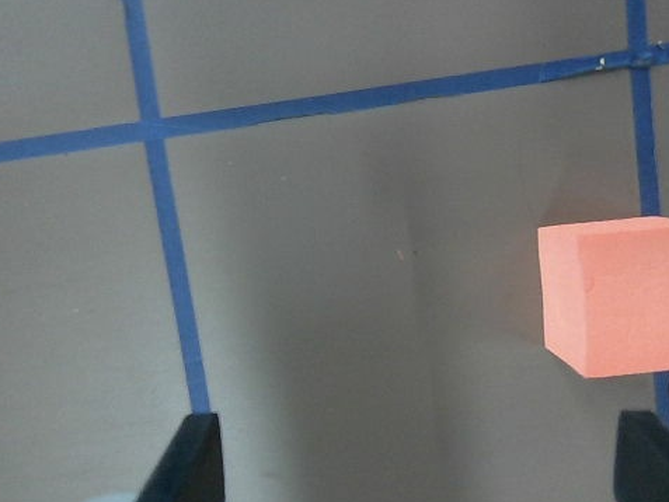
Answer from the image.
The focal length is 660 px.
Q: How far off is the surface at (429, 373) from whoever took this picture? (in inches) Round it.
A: The surface at (429, 373) sits 13 inches from the camera.
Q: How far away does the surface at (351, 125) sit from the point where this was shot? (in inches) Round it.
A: In camera coordinates, the surface at (351, 125) has a depth of 13 inches.
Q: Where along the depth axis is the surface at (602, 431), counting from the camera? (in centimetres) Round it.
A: From the lens, the surface at (602, 431) is about 34 centimetres away.
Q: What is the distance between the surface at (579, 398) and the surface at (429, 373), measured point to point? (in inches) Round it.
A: The distance from the surface at (579, 398) to the surface at (429, 373) is 3 inches.
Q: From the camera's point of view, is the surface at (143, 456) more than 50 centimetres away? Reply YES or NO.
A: NO.
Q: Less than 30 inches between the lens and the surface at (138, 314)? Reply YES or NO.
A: YES.
